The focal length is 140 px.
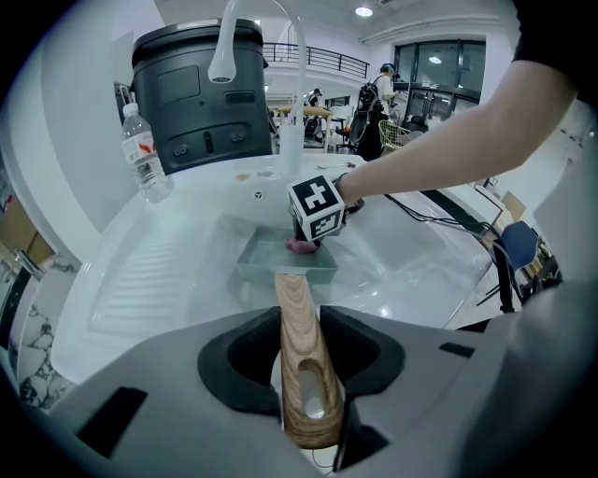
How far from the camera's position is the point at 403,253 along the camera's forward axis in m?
0.265

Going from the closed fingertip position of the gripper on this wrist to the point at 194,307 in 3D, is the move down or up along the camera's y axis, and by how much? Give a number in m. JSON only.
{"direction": "down", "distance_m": 0.028}

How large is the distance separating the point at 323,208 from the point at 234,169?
0.287m

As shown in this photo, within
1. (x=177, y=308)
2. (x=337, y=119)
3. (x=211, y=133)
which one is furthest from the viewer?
(x=337, y=119)

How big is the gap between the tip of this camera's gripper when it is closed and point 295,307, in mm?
13

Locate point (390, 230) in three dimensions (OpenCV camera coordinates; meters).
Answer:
(0.211, -0.018, 0.298)

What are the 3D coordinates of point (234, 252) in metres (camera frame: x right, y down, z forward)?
(-0.144, 0.033, 0.292)

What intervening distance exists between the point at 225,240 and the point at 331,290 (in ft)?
0.803

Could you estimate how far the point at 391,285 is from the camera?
245 millimetres

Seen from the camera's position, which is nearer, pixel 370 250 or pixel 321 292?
pixel 321 292

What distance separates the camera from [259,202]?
33.5 centimetres

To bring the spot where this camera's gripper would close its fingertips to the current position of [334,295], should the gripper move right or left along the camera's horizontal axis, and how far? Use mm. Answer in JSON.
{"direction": "right", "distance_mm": 57}

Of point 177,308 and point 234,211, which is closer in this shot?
point 177,308

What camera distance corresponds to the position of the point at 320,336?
0.313ft

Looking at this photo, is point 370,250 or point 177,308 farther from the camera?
point 370,250

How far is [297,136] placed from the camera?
279mm

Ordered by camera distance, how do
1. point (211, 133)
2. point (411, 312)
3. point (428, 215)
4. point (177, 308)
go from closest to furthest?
1. point (177, 308)
2. point (411, 312)
3. point (428, 215)
4. point (211, 133)

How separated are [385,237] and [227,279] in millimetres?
345

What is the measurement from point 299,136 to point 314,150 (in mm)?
890

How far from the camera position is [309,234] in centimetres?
22.3

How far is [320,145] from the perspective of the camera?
1063 millimetres

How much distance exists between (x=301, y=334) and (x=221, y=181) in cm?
35.7

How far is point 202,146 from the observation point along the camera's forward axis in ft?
1.430

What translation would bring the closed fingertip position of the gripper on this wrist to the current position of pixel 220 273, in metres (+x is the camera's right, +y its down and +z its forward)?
(-0.139, 0.005, 0.100)

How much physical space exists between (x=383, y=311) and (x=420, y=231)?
0.178 metres

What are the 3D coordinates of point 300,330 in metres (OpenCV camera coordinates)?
(0.000, 0.072, 0.098)

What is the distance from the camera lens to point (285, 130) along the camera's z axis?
26.6cm
